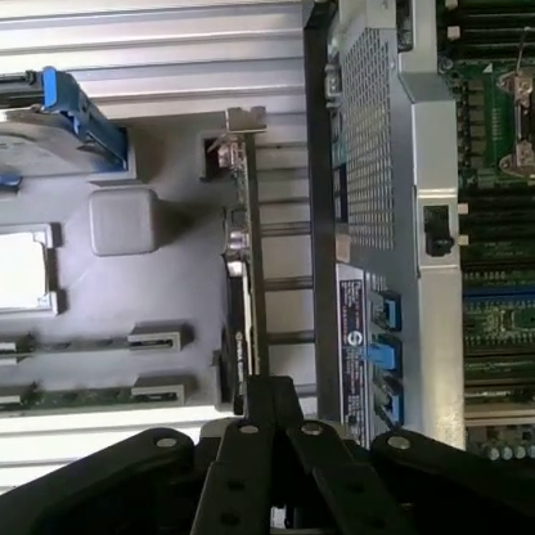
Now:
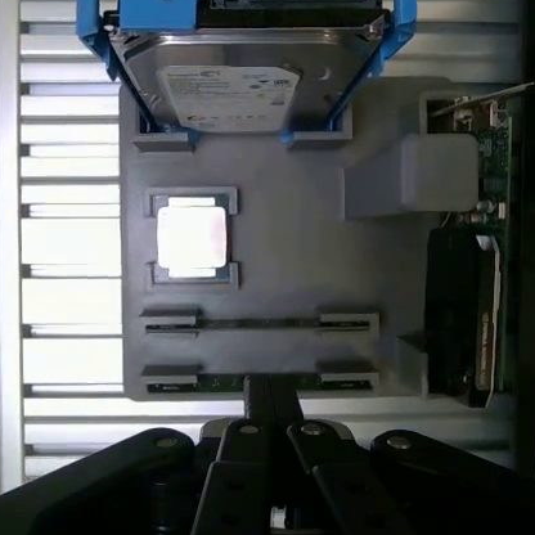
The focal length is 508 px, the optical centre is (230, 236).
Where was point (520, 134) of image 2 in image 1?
[308, 159]
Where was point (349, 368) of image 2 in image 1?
[161, 382]
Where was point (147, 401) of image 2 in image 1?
out of view
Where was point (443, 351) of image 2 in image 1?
[225, 365]
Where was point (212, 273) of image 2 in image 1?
[34, 302]
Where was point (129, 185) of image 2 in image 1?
out of view
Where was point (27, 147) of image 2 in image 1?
out of view
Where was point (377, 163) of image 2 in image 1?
hidden
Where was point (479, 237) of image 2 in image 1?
[234, 263]
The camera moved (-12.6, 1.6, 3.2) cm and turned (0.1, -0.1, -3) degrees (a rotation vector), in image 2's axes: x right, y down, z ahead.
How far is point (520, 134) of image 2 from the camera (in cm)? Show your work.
Match in image 1: (308, 159)
Lens distortion: small
Corrected for the turn = (308, 159) rotated by (-0.1, 0.1, 3) degrees = (313, 164)
Parallax in x = 313 - 520 = -207 px
Pixels from centre = 313 - 230 = 83 px
Depth = (focal length * move right - pixels from centre * move ahead) / parallax = (508 * (-12.6) - 83 * 3.2) / (-207) = (-6400.8 - 265.6) / (-207) = -6666.4 / (-207) = 32.2 cm
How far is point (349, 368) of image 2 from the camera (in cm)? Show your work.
Match in image 1: (161, 382)
Lens distortion: small
Corrected for the turn = (161, 382) rotated by (-0.1, 0.1, 3) degrees = (154, 379)
Parallax in x = 154 - 349 = -195 px
Pixels from centre = 154 - 230 = -76 px
Depth = (focal length * move right - pixels from centre * move ahead) / parallax = (508 * (-12.6) - (-76) * 3.2) / (-195) = (-6400.8 - (-243.2)) / (-195) = -6157.6 / (-195) = 31.6 cm
